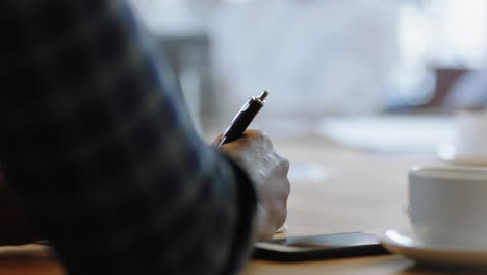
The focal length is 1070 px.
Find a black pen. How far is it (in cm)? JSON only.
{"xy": [244, 118], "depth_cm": 96.6}
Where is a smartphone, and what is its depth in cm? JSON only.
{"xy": [319, 247], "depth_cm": 92.4}
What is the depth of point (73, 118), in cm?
65.8
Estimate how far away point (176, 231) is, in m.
0.690
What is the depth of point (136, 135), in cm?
67.5
